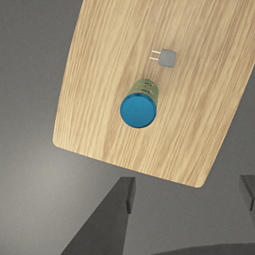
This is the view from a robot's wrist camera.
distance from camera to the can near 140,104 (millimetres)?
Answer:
348 mm
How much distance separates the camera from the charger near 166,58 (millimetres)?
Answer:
424 mm
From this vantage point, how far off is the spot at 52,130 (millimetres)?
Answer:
535 mm
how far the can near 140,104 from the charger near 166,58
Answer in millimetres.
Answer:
127 mm
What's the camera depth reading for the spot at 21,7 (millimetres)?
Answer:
451 mm
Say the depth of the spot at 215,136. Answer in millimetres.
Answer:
488 mm
